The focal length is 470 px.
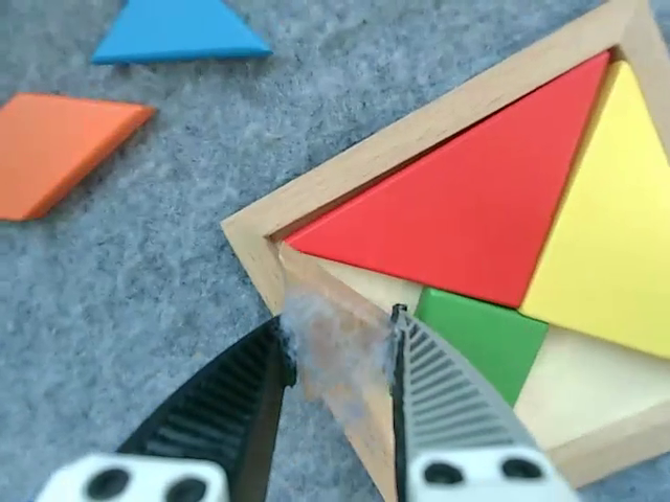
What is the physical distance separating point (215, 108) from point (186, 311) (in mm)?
60

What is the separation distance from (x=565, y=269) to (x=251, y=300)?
0.290ft

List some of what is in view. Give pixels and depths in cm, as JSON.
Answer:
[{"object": "red triangle", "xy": [471, 209], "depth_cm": 12.4}, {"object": "blue triangle", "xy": [179, 29], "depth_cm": 11.8}, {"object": "square wooden tray", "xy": [345, 173], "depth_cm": 12.5}, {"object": "yellow triangle", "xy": [612, 231], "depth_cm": 12.3}, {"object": "orange parallelogram", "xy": [58, 146], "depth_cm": 12.6}, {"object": "green square", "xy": [487, 339], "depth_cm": 13.1}]

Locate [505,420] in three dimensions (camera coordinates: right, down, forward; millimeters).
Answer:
(31, 30, 86)

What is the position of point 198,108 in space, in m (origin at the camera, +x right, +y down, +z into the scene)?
(-0.038, -0.040, 0.131)

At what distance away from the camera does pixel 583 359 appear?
0.458 feet

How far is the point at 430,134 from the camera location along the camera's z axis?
121mm

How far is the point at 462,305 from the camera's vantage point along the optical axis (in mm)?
129

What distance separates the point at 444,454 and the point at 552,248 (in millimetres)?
69

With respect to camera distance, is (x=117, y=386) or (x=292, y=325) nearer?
(x=292, y=325)

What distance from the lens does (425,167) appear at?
12.2cm

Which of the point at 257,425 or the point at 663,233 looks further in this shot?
the point at 663,233

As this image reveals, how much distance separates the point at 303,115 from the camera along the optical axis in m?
0.13

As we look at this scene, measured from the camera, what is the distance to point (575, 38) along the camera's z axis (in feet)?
0.37

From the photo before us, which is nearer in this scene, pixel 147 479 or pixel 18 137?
pixel 147 479

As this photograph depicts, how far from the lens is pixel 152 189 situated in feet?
0.45

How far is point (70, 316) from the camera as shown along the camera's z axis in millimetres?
147
